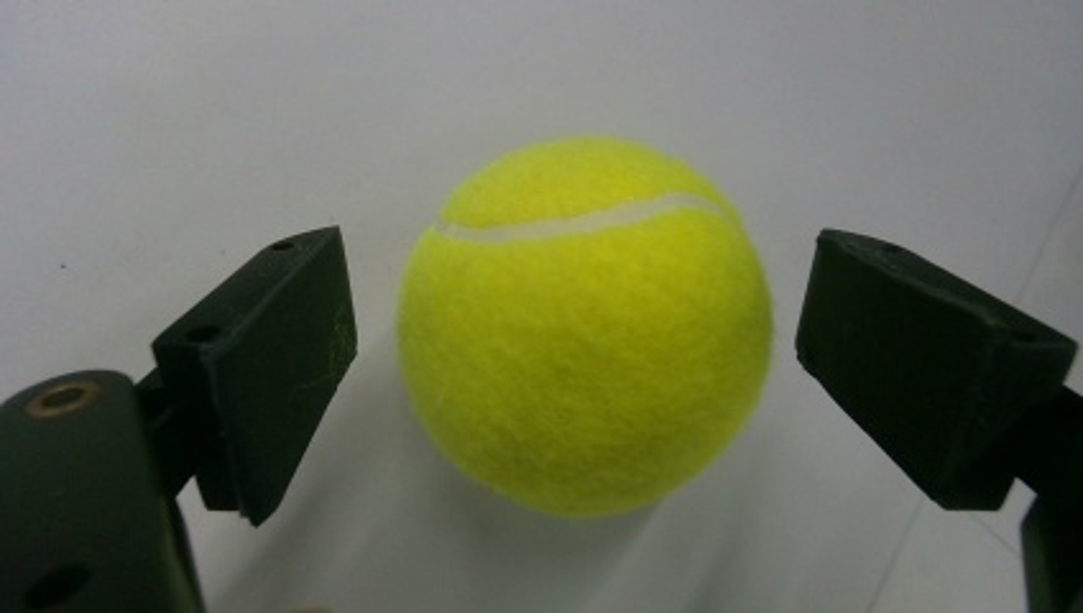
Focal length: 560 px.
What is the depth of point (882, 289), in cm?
8.1
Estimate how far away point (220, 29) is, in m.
0.146
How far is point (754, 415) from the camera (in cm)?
14.0
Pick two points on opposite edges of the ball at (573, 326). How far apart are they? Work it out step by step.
True span: about 5.8 cm
Opposite edges: (399, 326), (770, 326)
Apparent span = 770 - 399 = 371 px
